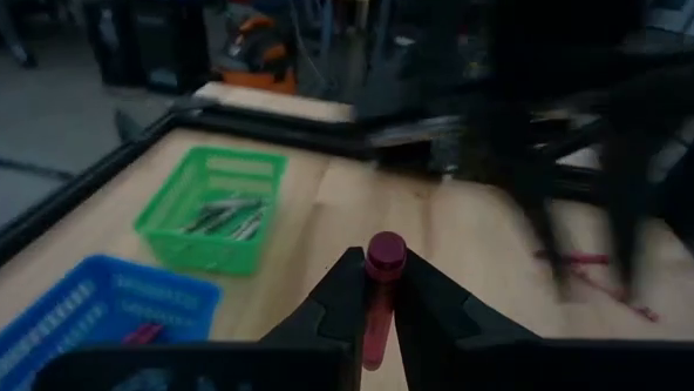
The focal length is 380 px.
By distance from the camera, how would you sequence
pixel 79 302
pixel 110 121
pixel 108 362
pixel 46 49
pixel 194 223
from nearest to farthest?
1. pixel 108 362
2. pixel 79 302
3. pixel 194 223
4. pixel 110 121
5. pixel 46 49

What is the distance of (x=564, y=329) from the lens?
1.157ft

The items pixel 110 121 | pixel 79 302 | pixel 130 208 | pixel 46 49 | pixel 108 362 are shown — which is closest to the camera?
pixel 108 362

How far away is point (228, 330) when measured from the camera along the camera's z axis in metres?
0.316

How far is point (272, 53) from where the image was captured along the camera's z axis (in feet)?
7.092

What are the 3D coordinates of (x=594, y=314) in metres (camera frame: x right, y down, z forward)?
(0.247, 0.118, 0.372)

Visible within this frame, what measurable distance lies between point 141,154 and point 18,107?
8.328 ft

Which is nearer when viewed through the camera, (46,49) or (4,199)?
(4,199)

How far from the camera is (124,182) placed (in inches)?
18.27

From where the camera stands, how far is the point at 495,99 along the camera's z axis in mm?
152

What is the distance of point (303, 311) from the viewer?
0.068 m

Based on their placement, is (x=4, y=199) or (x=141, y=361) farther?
(x=4, y=199)

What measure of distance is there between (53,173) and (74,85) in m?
1.171

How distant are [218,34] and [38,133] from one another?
1.472m

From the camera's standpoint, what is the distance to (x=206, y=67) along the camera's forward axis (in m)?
2.760

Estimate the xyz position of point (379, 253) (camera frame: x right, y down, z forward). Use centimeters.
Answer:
(0.8, 1.4, 9.1)

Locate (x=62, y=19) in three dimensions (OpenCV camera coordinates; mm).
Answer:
(-2594, -1606, 3467)

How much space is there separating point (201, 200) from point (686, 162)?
626 mm

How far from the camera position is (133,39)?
2493 millimetres

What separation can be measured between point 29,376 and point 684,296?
599 mm

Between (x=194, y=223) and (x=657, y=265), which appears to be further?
(x=657, y=265)

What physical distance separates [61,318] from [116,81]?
2875 millimetres

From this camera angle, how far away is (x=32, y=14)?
131.56 inches
